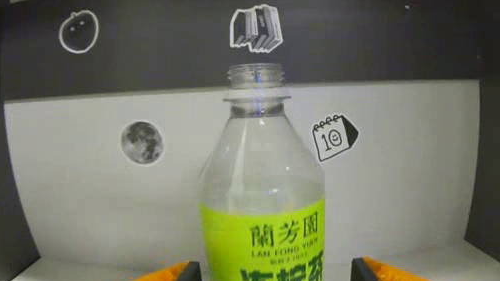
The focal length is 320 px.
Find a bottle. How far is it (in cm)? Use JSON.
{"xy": [261, 174], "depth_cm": 13.3}
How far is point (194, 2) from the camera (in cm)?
25.7
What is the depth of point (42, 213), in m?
0.264
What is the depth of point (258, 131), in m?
0.139
